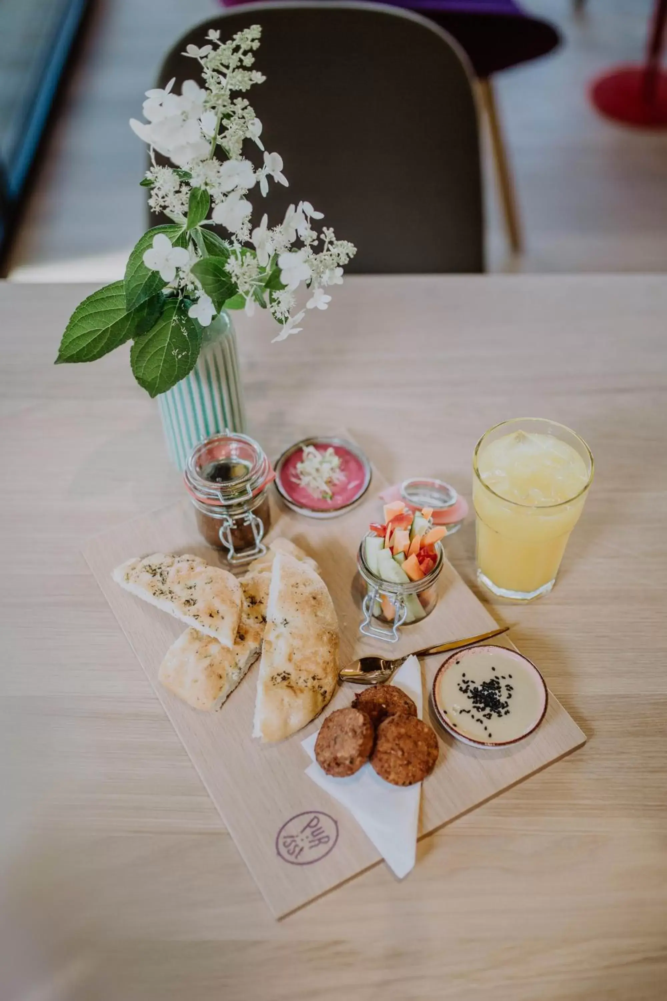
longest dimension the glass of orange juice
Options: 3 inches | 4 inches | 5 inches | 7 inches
5 inches
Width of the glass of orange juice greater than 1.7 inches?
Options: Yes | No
Yes
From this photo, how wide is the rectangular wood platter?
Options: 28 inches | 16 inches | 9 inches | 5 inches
9 inches
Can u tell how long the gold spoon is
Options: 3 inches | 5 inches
5 inches
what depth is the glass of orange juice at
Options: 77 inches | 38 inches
38 inches
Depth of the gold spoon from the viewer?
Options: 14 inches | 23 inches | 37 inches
37 inches
